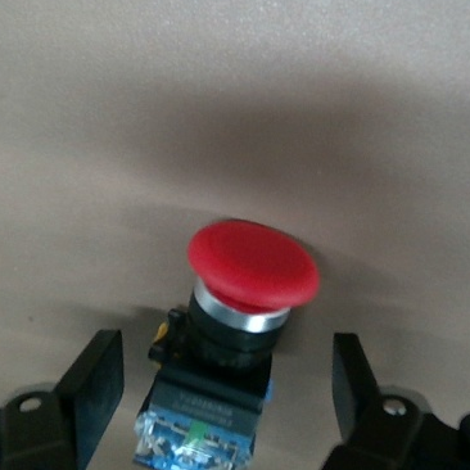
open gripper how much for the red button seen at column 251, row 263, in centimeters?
3.9 cm

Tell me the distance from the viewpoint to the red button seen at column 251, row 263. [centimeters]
14.3 cm

